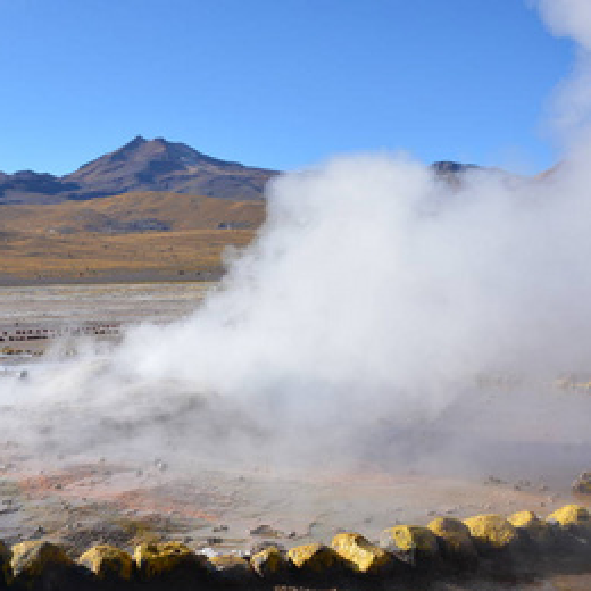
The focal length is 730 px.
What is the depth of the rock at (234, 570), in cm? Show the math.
Opposite edges: (210, 573), (255, 574)
True size ≈ 30.6 cm
Size in the image = √((255 - 210)² + (574 - 573)²) = 45 px
Depth = focal length · true size / size in the image = 730 · 30.6 / 45 = 496.4 cm
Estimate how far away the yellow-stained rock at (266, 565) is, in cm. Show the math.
Opposite edges: (249, 563), (288, 563)
True size ≈ 26.6 cm
Size in the image = 288 - 249 = 39 px
Depth = focal length · true size / size in the image = 730 · 26.6 / 39 = 497.9 cm
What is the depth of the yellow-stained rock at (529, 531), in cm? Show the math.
Opposite edges: (514, 512), (548, 547)
True size ≈ 36.1 cm
Size in the image = √((548 - 514)² + (547 - 512)²) = 49 px
Depth = focal length · true size / size in the image = 730 · 36.1 / 49 = 537.8 cm
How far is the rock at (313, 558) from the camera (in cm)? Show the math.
Opposite edges: (288, 560), (339, 560)
True size ≈ 35.0 cm
Size in the image = 339 - 288 = 51 px
Depth = focal length · true size / size in the image = 730 · 35.0 / 51 = 501.0 cm
